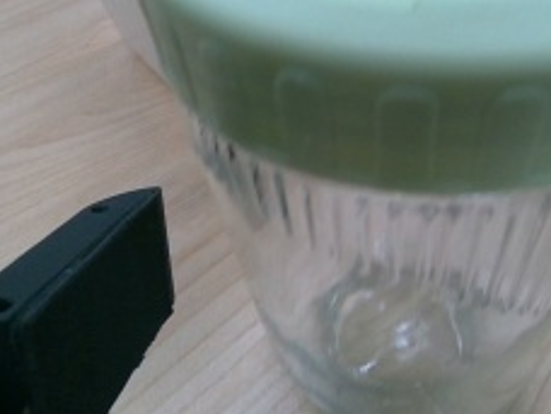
Q1. Depth estimate for the pale green screw lid @ [450, 18], please. Use millimetres. Leave out the unit. (Use skip if it's out of view.)
A1. 43

